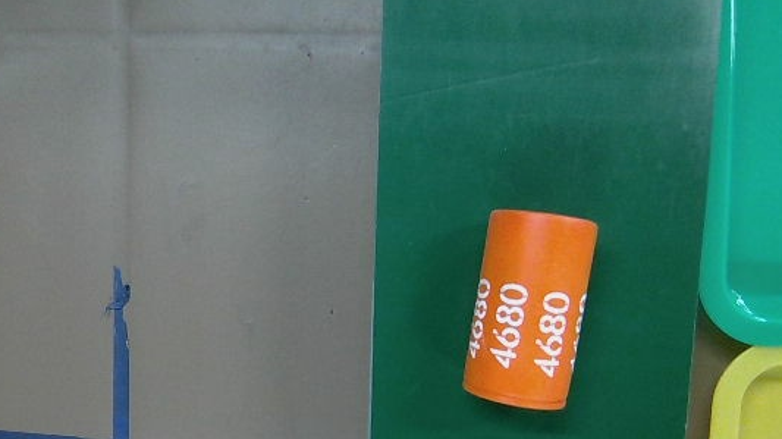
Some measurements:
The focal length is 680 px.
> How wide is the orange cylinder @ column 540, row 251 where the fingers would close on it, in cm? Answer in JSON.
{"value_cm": 4.5}
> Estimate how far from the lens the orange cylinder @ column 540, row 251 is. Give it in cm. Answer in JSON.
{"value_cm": 28.7}
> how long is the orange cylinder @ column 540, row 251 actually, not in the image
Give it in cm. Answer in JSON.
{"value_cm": 8.3}
